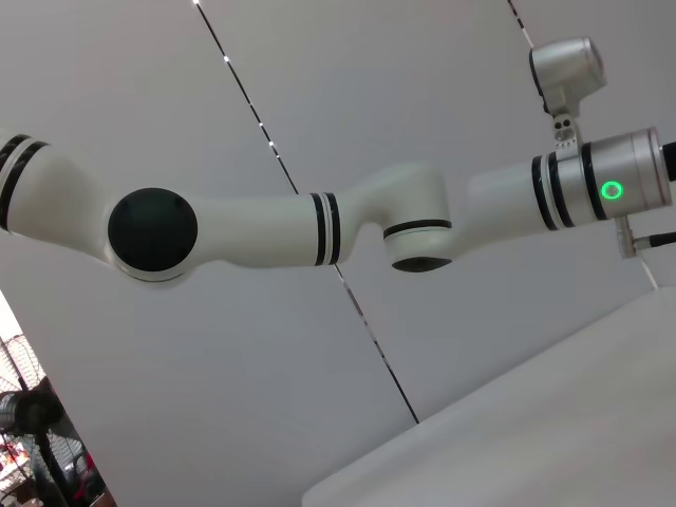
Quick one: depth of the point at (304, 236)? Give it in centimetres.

50.6

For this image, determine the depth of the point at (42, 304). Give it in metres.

0.854

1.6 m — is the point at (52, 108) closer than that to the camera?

Yes.

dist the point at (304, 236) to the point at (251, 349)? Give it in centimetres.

41.5

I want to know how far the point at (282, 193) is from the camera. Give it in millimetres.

886

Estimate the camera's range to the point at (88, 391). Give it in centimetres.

85.4

